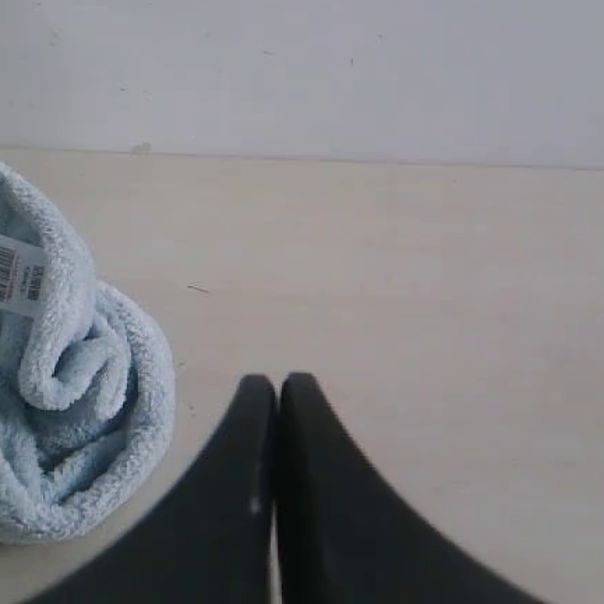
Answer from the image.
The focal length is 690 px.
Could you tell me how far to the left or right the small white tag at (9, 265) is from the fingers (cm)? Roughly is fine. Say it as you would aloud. left ten centimetres
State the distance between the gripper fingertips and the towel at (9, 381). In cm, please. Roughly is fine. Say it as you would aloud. nineteen centimetres
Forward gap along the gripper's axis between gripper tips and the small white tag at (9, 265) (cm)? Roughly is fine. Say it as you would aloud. thirteen centimetres
